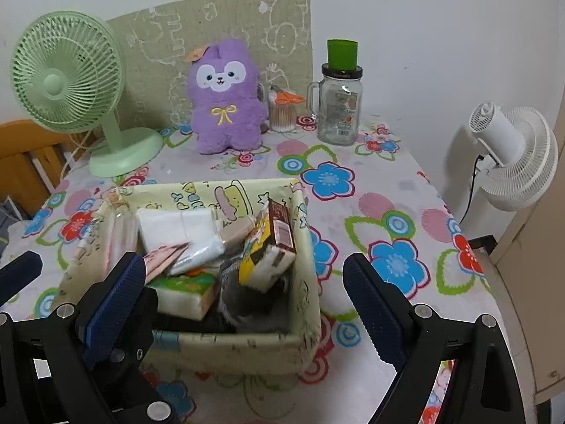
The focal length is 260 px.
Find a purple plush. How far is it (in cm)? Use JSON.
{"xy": [228, 114], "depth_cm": 44.6}
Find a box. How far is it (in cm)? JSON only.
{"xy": [237, 354], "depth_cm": 13.4}
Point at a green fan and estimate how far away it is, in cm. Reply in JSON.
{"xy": [66, 64], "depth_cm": 29.4}
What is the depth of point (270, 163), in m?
0.439
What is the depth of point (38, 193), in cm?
72.5
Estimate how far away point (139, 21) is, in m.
0.453
